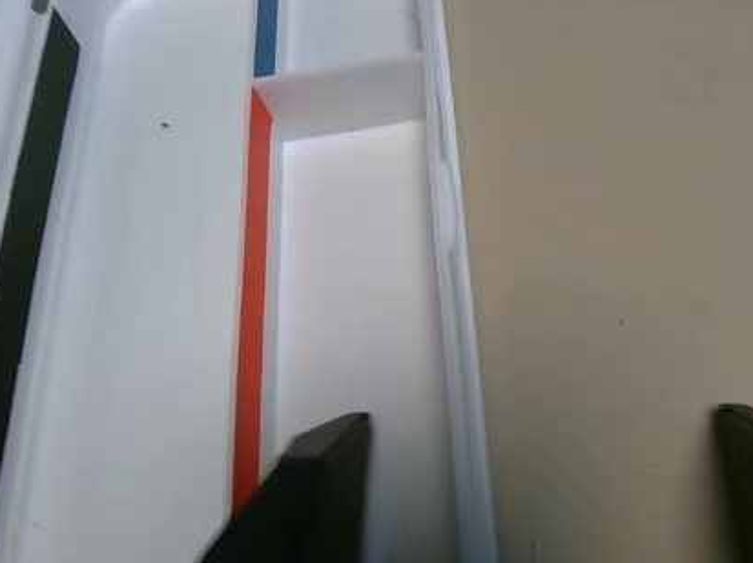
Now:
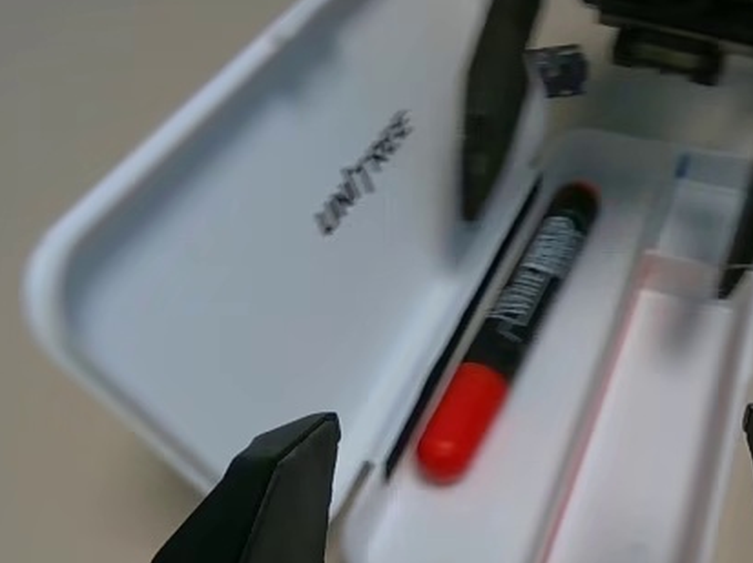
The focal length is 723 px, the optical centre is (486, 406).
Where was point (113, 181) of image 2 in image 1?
out of view
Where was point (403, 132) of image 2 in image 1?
out of view
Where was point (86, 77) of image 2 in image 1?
out of view
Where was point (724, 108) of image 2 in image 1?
out of view
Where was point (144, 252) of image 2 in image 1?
out of view
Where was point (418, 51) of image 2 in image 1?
out of view
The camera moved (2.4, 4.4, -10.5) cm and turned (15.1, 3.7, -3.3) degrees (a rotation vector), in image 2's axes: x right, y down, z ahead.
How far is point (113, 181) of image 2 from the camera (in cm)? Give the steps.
Same point in image 1: out of view, so can't triangulate
Depth ≈ 14.3 cm
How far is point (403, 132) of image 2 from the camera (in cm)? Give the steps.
Same point in image 1: out of view, so can't triangulate
Depth ≈ 21.5 cm
